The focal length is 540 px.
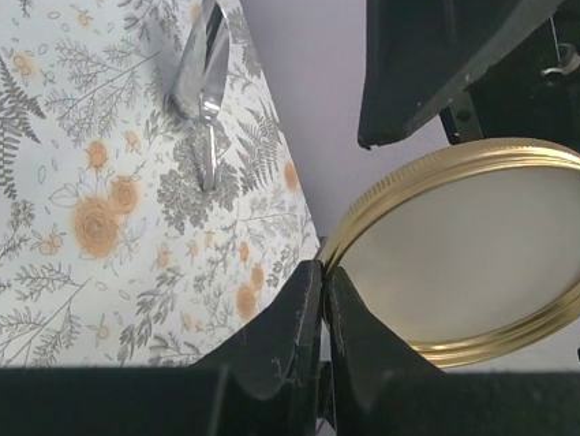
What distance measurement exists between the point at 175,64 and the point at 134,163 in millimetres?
127

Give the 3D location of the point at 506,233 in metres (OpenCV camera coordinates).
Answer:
(0.061, 0.004, 0.147)

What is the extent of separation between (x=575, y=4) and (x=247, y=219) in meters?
0.469

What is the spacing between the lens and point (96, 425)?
3.3 cm

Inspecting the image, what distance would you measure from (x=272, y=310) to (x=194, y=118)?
0.440 meters

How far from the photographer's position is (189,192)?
520 millimetres

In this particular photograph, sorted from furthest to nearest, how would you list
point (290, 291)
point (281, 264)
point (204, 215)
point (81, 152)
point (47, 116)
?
point (281, 264) → point (204, 215) → point (81, 152) → point (47, 116) → point (290, 291)

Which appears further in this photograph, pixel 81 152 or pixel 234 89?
pixel 234 89

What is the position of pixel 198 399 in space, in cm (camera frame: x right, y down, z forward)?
(-0.6, 1.1, 3.3)

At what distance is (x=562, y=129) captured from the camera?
197mm

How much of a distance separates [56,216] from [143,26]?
0.207 m

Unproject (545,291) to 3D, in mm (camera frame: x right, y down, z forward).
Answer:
(81, 23, 165)

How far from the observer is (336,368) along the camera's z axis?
0.077 meters

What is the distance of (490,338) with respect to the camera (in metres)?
0.175

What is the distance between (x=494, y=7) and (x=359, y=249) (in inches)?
2.96

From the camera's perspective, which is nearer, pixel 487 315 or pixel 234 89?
pixel 487 315

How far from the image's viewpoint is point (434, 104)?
4.99 inches

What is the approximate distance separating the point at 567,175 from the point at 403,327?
0.222ft

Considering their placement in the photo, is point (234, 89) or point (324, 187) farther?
point (324, 187)

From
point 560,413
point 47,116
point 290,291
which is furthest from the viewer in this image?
point 47,116

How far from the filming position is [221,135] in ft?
1.929

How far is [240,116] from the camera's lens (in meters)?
0.633

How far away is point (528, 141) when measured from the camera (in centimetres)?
12.3
